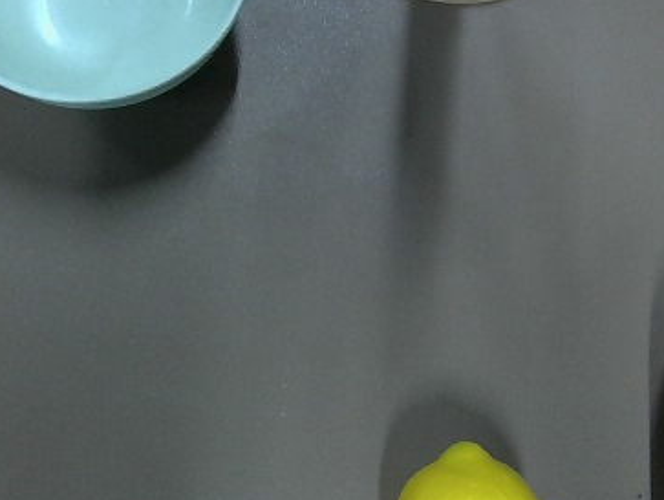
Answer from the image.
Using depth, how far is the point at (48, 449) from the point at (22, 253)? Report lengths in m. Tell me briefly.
My estimate is 0.084 m.

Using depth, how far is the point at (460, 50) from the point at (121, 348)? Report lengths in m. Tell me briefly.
My estimate is 0.209 m.

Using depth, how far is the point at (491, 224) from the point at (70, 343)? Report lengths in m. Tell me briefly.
My estimate is 0.195 m.

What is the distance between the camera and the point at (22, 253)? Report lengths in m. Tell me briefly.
It's roughly 0.369 m from the lens.

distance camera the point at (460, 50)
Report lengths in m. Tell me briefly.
The depth is 0.403 m.

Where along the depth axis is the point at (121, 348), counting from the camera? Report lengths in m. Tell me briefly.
I'd say 0.368 m.

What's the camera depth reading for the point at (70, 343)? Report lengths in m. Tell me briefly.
The point at (70, 343) sits about 0.366 m away.

